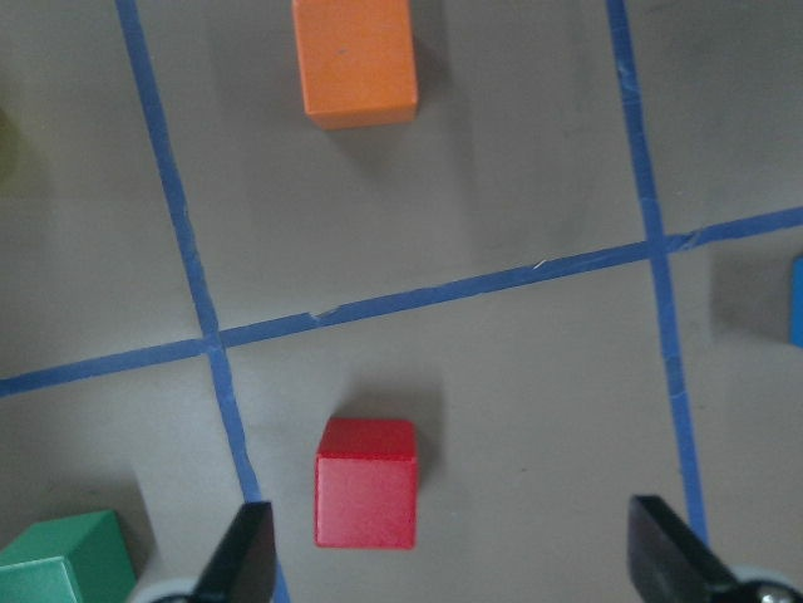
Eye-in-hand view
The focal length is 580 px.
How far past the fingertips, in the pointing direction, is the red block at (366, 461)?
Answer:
About 113 mm.
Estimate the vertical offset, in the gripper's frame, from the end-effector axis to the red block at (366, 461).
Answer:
Down by 31 mm.
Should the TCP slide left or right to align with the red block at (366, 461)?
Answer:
Left.
